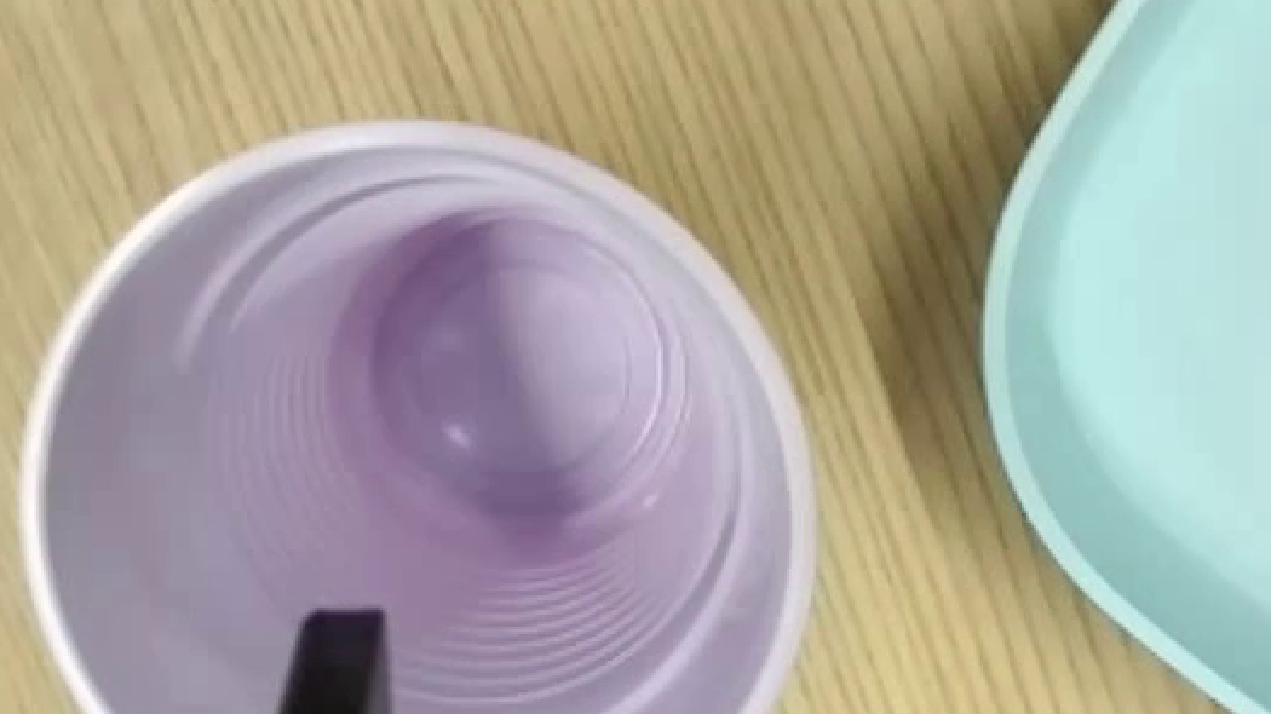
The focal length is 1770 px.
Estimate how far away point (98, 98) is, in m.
0.320
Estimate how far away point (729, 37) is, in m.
0.309
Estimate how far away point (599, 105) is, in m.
0.313
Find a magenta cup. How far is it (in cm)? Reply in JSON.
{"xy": [415, 402], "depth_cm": 32.1}
